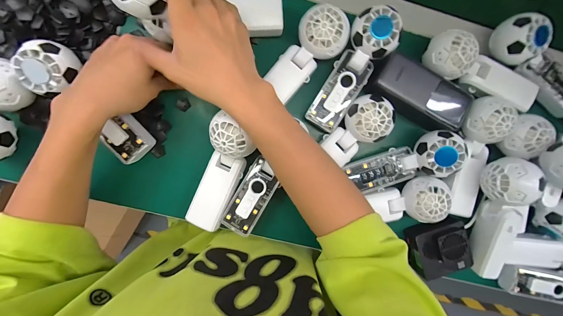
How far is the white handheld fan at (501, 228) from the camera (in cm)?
35.2
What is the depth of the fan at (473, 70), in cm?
36.3
